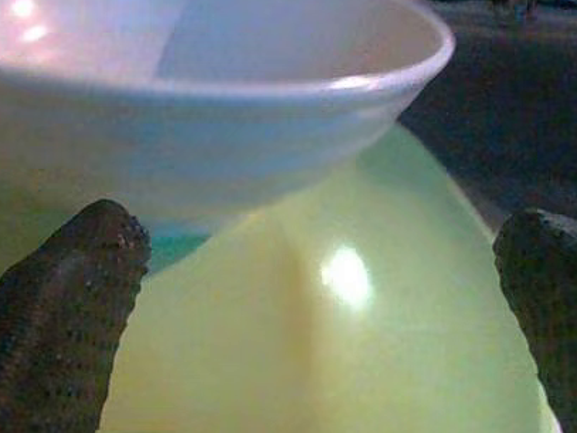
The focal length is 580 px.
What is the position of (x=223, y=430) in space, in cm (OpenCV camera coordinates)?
(-1.4, 4.7, 12.7)

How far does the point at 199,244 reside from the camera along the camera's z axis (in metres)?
0.176

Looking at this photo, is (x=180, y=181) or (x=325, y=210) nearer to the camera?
(x=180, y=181)

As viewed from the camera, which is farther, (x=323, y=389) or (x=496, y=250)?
(x=323, y=389)

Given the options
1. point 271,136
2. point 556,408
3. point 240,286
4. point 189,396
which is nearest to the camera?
point 556,408

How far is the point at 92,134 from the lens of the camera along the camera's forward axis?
0.103m

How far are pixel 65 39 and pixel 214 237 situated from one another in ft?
0.298

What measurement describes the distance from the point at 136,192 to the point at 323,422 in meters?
0.066

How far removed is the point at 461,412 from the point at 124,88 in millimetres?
106

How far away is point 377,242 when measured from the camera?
18.9 cm

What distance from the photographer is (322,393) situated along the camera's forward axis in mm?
138

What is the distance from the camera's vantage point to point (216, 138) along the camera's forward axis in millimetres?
106

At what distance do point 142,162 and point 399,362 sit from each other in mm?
83

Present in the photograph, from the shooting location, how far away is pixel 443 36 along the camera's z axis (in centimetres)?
16.0

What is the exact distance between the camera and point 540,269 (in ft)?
0.297

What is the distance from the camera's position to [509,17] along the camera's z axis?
0.554 meters

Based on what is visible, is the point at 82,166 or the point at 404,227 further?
the point at 404,227

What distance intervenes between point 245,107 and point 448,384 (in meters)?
0.089

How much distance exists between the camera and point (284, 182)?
0.136 metres

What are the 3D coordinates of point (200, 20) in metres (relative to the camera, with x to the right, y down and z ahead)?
(-0.035, -0.077, 0.223)

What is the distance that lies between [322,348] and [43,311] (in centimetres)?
9.5

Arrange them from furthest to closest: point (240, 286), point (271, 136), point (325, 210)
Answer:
point (325, 210), point (240, 286), point (271, 136)

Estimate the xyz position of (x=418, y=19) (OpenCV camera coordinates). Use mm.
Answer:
(41, -63, 181)
